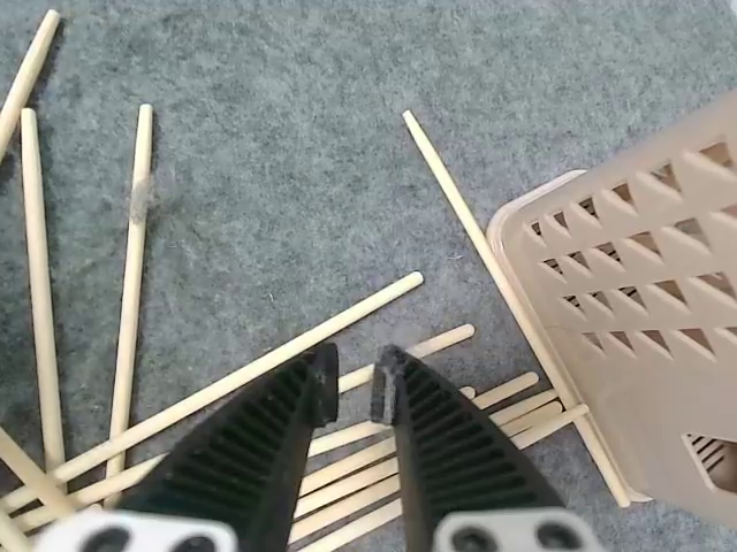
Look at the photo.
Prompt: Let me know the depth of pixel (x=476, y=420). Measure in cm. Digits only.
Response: 10.4

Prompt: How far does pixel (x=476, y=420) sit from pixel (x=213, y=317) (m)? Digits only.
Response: 0.121

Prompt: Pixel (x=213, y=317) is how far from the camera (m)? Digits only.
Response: 0.193

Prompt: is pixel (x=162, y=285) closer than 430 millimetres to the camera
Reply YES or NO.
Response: YES

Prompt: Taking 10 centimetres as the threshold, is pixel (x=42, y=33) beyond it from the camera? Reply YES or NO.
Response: YES

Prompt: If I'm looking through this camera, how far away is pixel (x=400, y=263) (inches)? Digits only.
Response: 8.5

